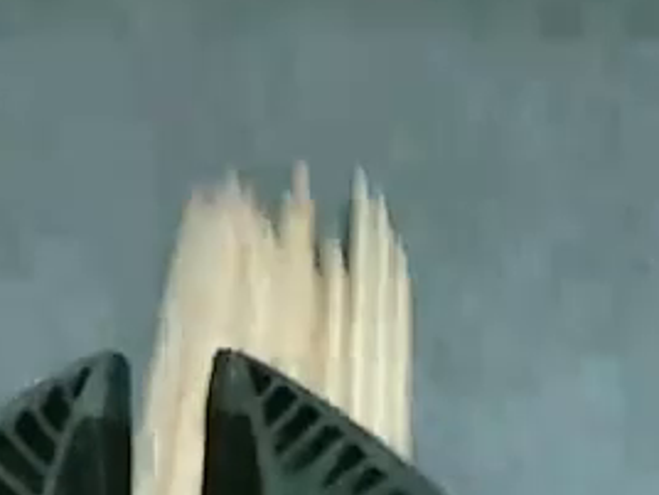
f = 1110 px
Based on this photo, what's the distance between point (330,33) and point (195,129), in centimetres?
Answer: 7.0 cm
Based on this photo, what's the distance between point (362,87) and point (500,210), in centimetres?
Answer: 6.7 cm
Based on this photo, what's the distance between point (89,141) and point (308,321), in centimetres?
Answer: 9.9 cm
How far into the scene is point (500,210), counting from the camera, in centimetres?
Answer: About 38.3 cm.
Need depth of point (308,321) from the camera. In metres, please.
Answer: About 0.350 m from the camera.
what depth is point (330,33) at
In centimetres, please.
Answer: Estimated at 41.7 cm.
